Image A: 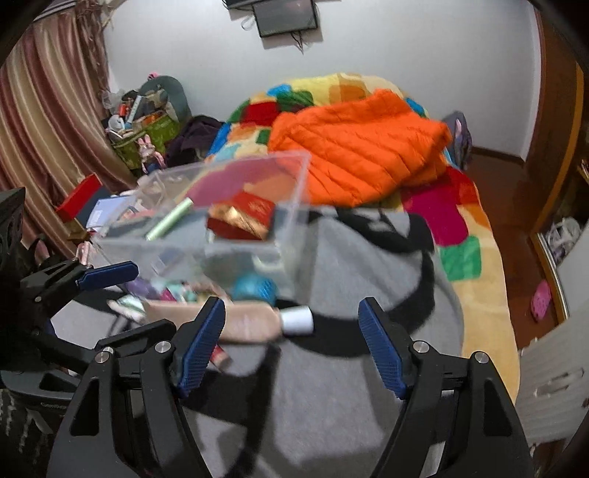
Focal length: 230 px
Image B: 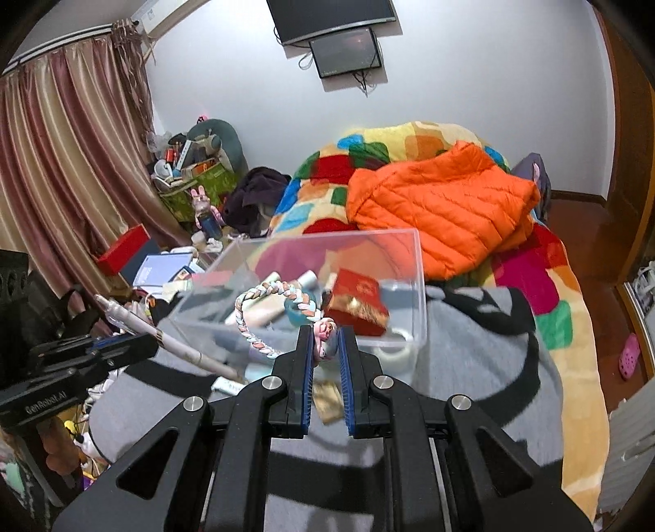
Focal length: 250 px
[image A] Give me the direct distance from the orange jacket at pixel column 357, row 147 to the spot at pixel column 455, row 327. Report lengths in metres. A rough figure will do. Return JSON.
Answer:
{"result_m": 0.40}
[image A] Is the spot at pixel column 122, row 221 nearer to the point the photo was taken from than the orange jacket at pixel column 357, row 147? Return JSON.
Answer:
{"result": true}
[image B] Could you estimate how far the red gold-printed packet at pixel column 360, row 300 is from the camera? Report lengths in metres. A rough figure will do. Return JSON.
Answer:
{"result_m": 0.22}
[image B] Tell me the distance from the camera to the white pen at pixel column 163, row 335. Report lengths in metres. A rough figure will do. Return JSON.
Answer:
{"result_m": 0.15}
